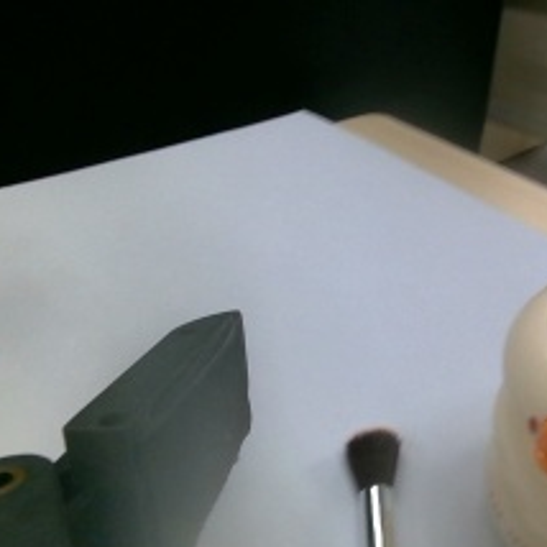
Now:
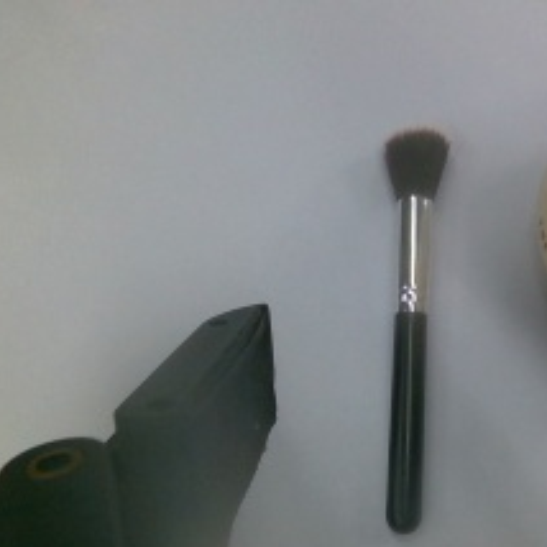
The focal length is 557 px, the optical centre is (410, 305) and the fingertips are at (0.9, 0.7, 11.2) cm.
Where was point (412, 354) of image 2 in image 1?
out of view
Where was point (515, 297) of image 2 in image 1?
out of view
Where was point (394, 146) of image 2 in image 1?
[354, 445]
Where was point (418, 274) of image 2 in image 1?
out of view
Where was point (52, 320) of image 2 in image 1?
out of view
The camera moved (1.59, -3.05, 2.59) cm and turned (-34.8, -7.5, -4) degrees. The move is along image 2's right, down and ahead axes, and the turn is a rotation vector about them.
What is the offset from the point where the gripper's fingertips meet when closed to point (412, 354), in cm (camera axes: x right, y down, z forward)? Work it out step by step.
Match in image 1: out of view, so can't triangulate
Depth: about 19.5 cm
Right of the camera = (x - centre x) * depth / focal length = (412 - 410) * 19.5 / 557 = 0.1 cm
Down from the camera = (y - centre y) * depth / focal length = (354 - 305) * 19.5 / 557 = 1.7 cm
From the fingertips = (right, down, depth) - fingertips = (0.1, 1.7, 19.5) - (0.9, 0.7, 11.2) = (-0.8, 1.0, 8.3) cm
Between the fingers? no
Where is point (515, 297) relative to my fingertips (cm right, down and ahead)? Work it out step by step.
Match in image 1: out of view, so can't triangulate
Depth: about 21.0 cm
Right of the camera = (x - centre x) * depth / focal length = (515 - 410) * 21.0 / 557 = 4.0 cm
Down from the camera = (y - centre y) * depth / focal length = (297 - 305) * 21.0 / 557 = -0.3 cm
From the fingertips = (right, down, depth) - fingertips = (4.0, -0.3, 21.0) - (0.9, 0.7, 11.2) = (3.1, -1.0, 9.8) cm
Between the fingers? no
